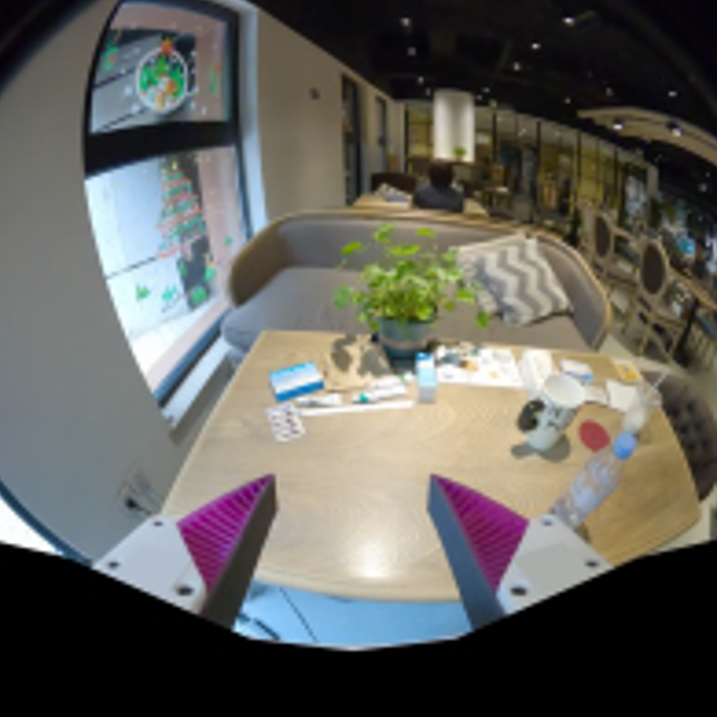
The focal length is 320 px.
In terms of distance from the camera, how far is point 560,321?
1.30 m

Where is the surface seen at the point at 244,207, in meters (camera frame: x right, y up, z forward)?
(-0.684, 0.909, 1.697)

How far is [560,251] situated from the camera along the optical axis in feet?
4.53

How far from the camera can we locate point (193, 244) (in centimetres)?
131.3

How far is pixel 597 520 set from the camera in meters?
0.39

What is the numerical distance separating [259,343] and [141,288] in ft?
2.16

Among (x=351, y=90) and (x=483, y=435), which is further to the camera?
(x=351, y=90)

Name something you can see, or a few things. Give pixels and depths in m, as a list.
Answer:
- bottle [604, 465]: 0.308 m

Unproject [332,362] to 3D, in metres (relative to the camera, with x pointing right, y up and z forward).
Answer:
(-0.057, -0.008, 0.706)

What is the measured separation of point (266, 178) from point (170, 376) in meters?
1.29

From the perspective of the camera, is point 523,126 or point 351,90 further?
point 523,126

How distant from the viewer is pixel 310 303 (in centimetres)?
139.4

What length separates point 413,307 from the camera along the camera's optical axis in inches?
25.44

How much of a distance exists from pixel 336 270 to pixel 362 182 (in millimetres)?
3188

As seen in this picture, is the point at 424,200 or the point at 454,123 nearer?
the point at 424,200

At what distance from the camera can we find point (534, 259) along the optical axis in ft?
4.40

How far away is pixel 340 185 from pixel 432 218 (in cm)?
202.9

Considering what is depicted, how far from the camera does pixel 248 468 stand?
0.52m
